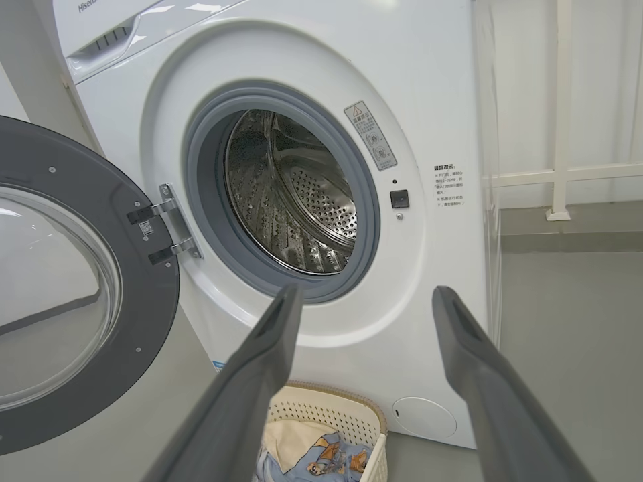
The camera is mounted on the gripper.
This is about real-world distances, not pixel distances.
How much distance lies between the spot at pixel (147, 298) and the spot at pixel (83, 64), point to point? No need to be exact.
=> 36 cm
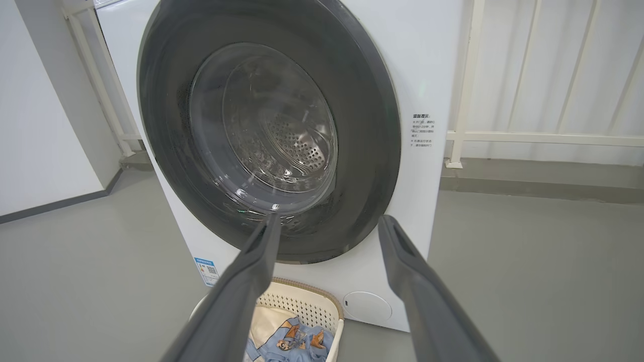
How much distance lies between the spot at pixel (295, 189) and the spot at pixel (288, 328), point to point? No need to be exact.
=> 30 cm
